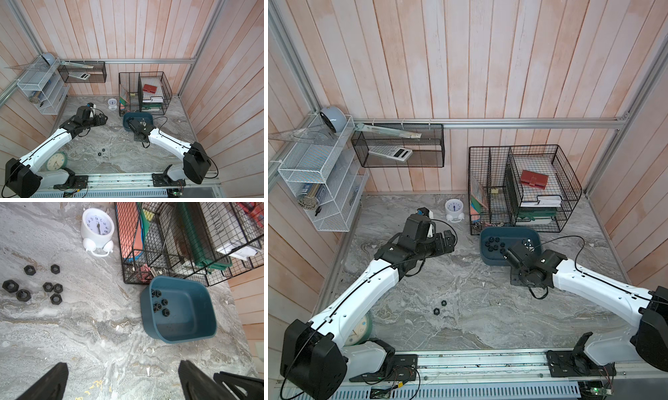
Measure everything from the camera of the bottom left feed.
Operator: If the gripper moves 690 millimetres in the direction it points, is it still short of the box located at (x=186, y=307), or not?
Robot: no
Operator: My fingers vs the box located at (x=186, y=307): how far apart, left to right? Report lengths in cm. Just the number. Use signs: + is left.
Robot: -21.9
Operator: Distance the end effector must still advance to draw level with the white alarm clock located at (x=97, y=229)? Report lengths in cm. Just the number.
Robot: 30.0
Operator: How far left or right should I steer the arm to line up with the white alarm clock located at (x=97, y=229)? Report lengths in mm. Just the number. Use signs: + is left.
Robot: +69
